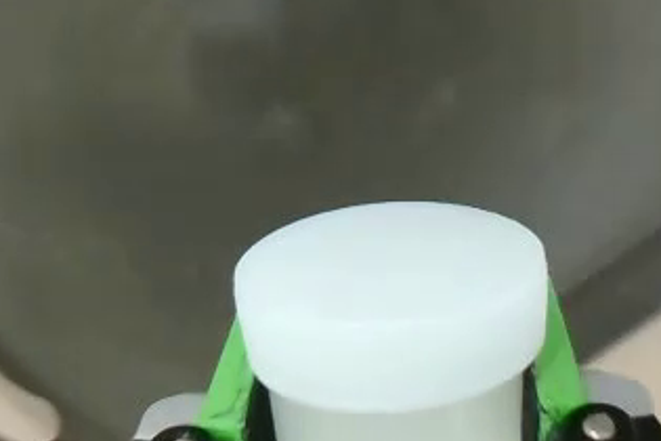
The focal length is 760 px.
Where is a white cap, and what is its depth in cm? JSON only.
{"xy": [374, 307], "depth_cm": 11.0}
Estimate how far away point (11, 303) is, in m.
0.306
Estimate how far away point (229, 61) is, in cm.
26.7
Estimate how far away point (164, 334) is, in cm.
30.9
